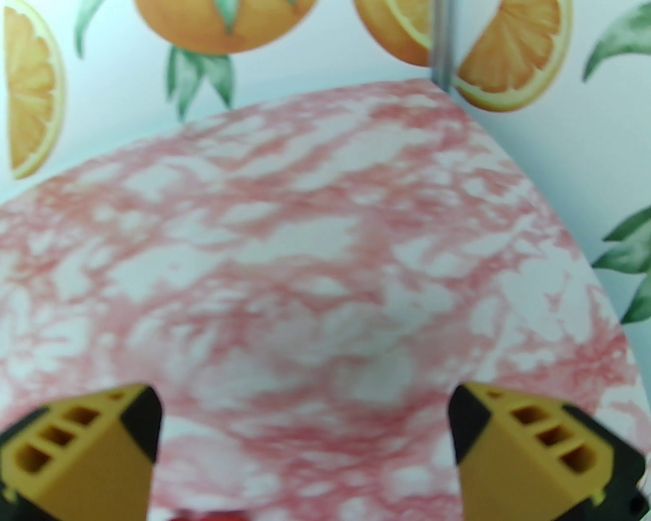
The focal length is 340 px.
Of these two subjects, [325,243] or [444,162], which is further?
[444,162]

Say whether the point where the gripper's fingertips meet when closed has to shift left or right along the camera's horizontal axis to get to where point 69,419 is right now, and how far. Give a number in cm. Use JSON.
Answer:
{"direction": "left", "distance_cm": 6.3}

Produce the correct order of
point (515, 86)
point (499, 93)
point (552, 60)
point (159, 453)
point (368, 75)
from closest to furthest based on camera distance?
point (159, 453) → point (552, 60) → point (515, 86) → point (499, 93) → point (368, 75)

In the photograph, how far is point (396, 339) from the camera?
23.1 cm

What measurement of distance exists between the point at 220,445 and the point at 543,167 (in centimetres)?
43.6

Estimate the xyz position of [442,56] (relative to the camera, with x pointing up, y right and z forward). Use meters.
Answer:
(0.301, 0.217, 0.442)

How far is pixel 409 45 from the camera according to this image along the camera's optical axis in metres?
0.44

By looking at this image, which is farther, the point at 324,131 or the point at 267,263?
the point at 324,131

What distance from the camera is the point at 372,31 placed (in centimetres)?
42.0

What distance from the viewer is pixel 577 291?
0.23 m

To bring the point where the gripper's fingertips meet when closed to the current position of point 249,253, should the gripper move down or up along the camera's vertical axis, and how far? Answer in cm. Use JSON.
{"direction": "up", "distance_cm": 4.2}

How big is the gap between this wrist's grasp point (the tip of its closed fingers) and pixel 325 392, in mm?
134

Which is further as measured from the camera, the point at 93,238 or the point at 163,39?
the point at 163,39

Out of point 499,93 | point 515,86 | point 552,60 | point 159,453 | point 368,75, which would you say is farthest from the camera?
point 368,75

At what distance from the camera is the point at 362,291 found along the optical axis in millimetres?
258

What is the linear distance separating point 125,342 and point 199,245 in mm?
114

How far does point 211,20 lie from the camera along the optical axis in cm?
37.0

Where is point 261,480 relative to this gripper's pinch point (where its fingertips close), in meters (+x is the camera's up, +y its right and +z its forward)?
(-0.103, -0.031, 0.088)

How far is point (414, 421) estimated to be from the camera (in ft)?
0.63

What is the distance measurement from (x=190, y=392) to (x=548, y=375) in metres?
0.27

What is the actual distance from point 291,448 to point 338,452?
3.1 cm

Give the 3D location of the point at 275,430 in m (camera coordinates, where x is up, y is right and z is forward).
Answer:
(-0.122, -0.020, 0.200)

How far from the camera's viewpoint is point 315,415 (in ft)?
0.67

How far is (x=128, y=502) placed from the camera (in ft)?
0.20

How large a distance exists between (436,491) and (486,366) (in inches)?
3.81

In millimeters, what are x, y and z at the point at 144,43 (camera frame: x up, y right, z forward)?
(285, -228, 369)

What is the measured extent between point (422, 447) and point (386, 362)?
68 mm
